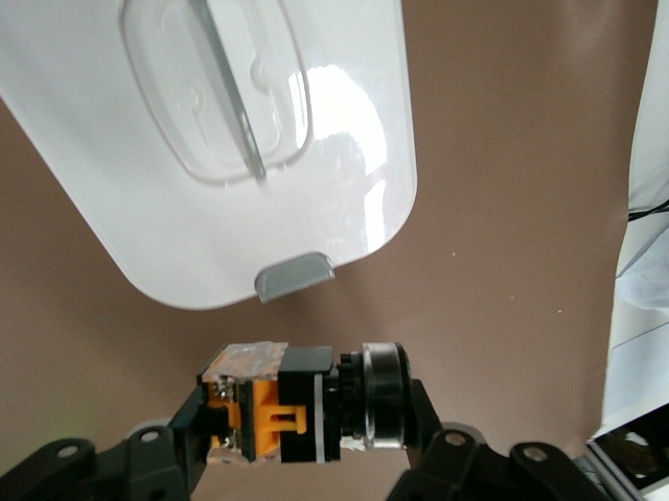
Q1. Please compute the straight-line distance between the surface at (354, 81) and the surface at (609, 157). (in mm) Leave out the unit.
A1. 476

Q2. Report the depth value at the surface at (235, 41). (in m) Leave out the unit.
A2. 0.236

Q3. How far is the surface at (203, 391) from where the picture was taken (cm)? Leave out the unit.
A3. 13.4

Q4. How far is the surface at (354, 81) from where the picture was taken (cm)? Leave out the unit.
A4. 26.5

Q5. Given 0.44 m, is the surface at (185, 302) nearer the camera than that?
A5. Yes.

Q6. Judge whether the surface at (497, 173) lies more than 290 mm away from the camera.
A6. Yes.

